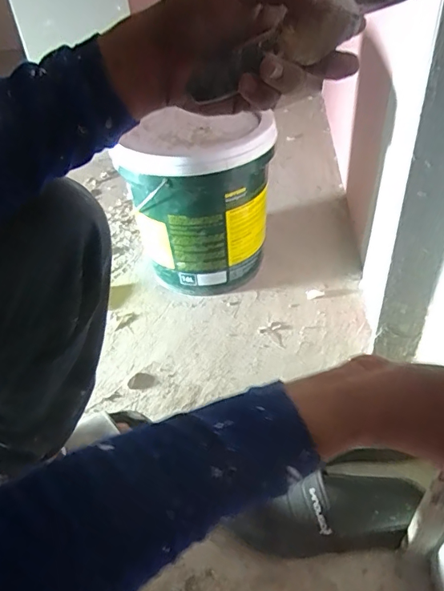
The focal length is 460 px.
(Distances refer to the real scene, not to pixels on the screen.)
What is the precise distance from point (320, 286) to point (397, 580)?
0.565 metres

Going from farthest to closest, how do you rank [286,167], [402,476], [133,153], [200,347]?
[286,167] > [200,347] > [133,153] > [402,476]

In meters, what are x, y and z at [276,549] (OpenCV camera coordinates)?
(0.069, 0.321, 0.581)

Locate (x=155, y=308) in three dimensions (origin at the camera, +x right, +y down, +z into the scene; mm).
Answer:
(-139, 28, 971)

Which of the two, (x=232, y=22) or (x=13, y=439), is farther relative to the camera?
(x=13, y=439)

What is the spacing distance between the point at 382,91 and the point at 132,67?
84.3 centimetres

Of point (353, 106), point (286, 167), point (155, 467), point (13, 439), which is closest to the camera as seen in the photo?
point (155, 467)

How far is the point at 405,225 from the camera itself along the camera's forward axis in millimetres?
625

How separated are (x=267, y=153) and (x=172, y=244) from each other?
24.7 centimetres

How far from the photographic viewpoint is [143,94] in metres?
0.316

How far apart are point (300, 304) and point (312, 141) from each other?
2.612 ft

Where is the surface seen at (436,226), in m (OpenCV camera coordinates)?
(0.284, -0.092, 0.611)

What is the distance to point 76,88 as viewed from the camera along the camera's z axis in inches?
12.35

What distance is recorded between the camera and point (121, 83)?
0.314m

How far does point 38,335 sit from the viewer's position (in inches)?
16.17

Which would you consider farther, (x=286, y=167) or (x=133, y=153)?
(x=286, y=167)

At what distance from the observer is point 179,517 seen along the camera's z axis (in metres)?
0.250

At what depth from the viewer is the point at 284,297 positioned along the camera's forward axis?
3.167 feet

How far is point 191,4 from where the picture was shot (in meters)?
0.287

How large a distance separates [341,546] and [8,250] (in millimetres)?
511

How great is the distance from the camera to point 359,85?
3.459ft

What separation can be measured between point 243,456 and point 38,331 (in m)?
0.238

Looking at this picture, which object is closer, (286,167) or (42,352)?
(42,352)
